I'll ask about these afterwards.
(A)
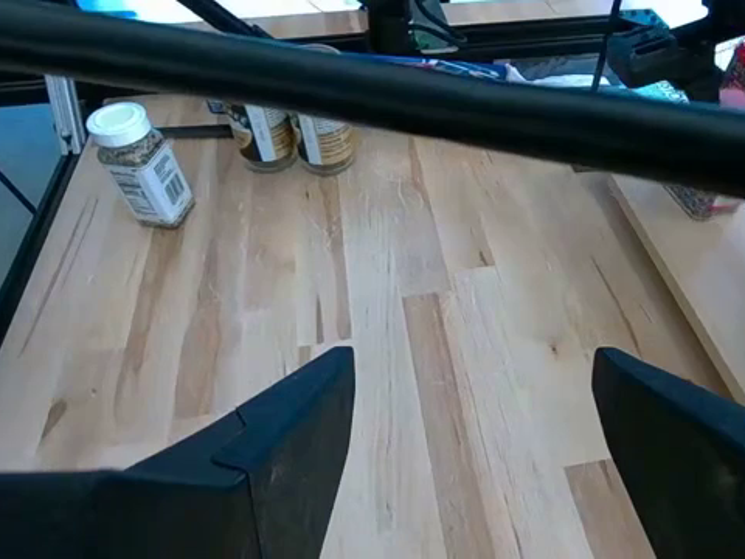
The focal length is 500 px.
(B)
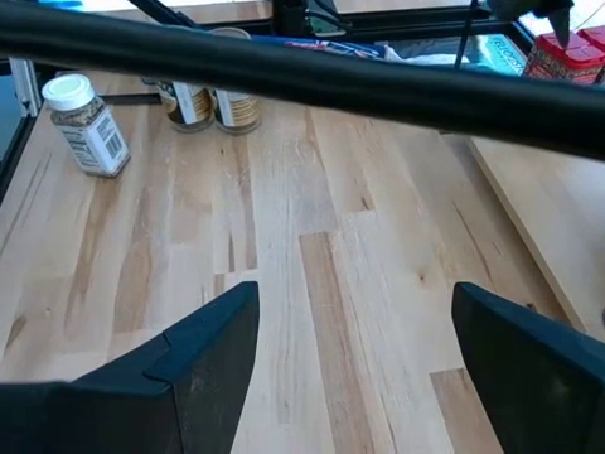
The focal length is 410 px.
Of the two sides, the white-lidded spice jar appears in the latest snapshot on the left.
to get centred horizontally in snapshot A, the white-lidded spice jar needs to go right.
